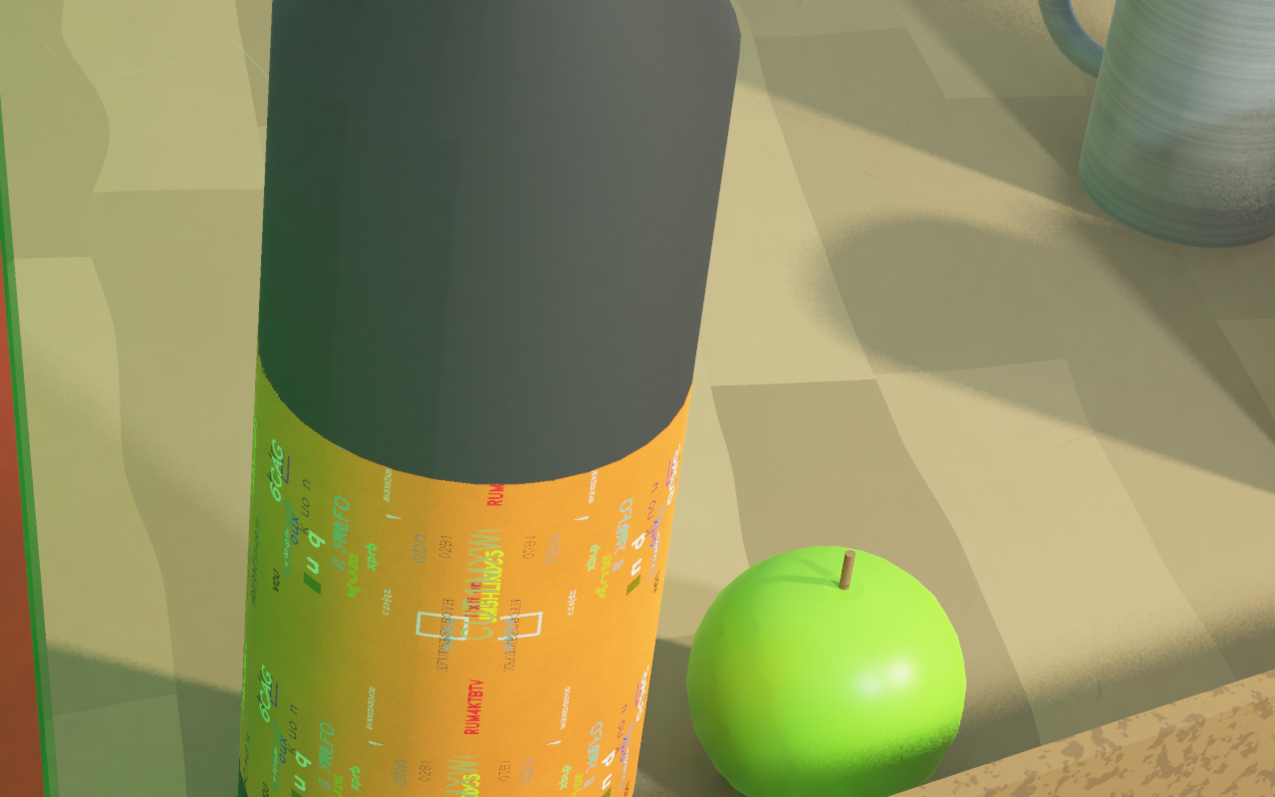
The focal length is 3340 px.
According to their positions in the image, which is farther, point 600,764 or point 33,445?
point 33,445

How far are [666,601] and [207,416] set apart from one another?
137mm

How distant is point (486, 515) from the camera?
2.107 ft

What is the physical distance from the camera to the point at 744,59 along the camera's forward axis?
1063 mm

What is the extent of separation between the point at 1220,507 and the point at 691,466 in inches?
5.70

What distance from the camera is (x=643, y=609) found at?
0.688 metres

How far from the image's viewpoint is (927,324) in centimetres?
96.0

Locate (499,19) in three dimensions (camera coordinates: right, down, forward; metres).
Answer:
(-0.024, -0.067, 0.586)

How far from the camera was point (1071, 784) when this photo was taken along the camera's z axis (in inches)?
25.55

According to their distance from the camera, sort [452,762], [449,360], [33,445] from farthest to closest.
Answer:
[33,445], [452,762], [449,360]

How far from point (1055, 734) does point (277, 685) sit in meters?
0.225

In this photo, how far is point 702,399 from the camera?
3.020 feet

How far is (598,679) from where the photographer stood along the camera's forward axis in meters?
0.685

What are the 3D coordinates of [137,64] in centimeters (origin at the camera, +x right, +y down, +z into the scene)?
(-15.3, -10.3, 102.4)

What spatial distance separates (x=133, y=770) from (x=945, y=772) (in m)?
0.196

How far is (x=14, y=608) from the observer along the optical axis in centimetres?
196.5

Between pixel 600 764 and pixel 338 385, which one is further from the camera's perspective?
pixel 600 764

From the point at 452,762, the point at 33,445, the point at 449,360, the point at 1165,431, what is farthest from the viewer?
the point at 1165,431

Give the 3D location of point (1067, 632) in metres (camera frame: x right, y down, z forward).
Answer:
(0.111, 0.060, 0.859)

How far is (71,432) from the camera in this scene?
0.881m

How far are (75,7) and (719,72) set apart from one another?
0.477 m

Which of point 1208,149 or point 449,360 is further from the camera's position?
point 1208,149

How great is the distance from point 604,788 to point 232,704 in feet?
0.431
